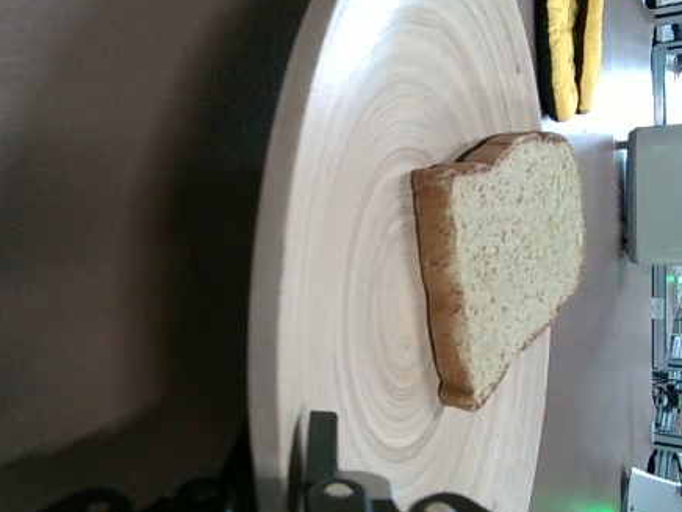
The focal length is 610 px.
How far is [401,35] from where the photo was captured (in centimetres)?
22.4

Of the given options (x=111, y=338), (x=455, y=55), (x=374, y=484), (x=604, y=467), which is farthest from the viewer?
(x=604, y=467)

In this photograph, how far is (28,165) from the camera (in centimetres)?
13.2

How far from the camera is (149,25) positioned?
159 mm

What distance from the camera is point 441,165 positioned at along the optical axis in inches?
10.15

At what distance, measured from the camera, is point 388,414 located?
0.241 m

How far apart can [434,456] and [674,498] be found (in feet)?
3.485

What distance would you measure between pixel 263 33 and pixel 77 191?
3.63 inches

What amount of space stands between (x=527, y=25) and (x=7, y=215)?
48.0cm

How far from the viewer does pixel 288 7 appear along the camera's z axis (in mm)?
214

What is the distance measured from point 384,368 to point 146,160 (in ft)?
0.412

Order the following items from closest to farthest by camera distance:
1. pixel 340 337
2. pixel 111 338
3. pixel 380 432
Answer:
pixel 111 338 < pixel 340 337 < pixel 380 432

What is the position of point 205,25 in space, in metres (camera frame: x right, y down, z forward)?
(-0.040, -0.069, 0.178)

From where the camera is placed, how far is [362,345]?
22.3 cm

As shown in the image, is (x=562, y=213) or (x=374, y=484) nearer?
(x=374, y=484)

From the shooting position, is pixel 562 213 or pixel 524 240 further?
pixel 562 213

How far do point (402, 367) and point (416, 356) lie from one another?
0.043ft

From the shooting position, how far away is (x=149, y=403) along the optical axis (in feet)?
0.533

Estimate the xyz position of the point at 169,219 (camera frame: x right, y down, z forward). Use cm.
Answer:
(-4.8, -1.0, 16.7)

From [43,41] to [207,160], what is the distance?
57 millimetres

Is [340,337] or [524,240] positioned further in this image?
[524,240]

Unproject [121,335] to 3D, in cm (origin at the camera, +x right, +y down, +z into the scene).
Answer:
(-5.6, 2.0, 15.4)

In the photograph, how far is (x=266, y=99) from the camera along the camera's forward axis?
204 mm
